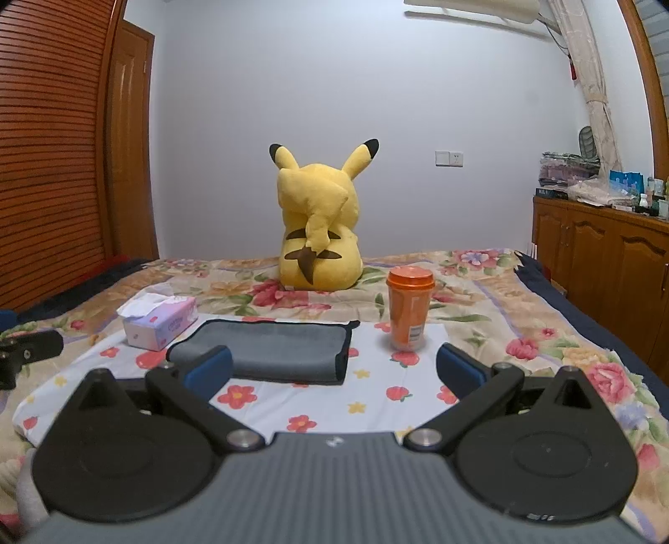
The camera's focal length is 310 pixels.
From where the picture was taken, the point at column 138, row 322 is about 49.9 centimeters away.
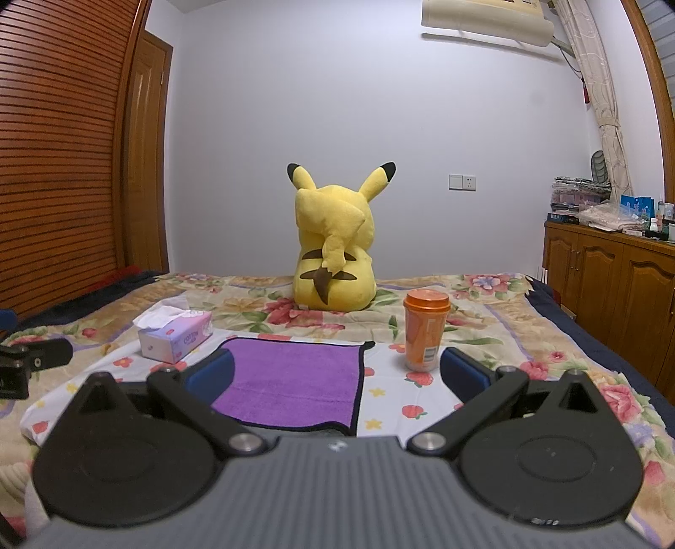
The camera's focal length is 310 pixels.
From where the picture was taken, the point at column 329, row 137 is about 176.2 centimeters away.
